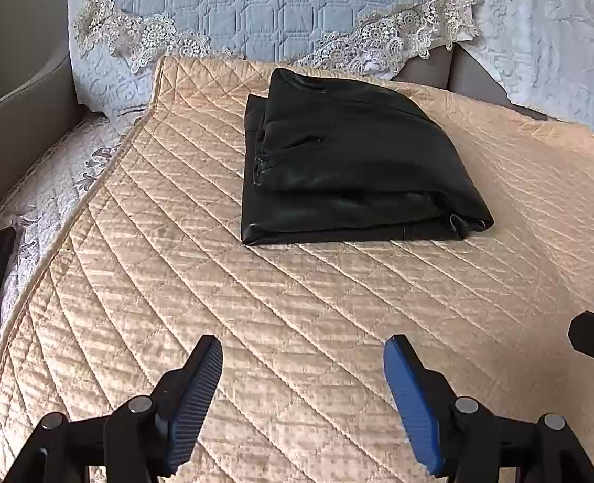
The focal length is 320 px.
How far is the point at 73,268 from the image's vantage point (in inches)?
8.58

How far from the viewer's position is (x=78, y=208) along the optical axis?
0.267 metres

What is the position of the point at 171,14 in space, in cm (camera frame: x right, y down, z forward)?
(-21.1, -38.1, 41.3)

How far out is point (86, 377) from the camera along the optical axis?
15.7 cm

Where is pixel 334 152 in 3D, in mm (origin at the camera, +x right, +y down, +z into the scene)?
(31, -74, 262)

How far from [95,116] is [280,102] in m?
0.405

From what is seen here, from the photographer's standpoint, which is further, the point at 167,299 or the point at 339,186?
the point at 339,186

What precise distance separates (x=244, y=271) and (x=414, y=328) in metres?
0.125

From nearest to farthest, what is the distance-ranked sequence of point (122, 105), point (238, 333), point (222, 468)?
1. point (222, 468)
2. point (238, 333)
3. point (122, 105)

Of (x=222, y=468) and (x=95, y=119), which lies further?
(x=95, y=119)

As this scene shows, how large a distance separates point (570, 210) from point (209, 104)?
0.519 meters

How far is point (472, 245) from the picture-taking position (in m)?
0.261

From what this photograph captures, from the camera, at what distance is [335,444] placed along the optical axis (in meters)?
0.145

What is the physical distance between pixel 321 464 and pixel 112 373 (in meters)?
0.133

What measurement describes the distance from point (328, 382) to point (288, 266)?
0.092 metres

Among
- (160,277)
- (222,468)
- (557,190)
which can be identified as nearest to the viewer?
(222,468)

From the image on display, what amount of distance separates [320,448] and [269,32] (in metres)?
0.526

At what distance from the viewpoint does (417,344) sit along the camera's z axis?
0.622 feet

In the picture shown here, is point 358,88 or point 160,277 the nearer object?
point 160,277

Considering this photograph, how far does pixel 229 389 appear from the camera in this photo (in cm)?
16.6

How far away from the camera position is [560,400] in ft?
0.486

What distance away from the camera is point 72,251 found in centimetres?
23.1

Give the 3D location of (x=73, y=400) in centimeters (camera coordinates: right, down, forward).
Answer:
(-13.7, 9.5, 14.4)
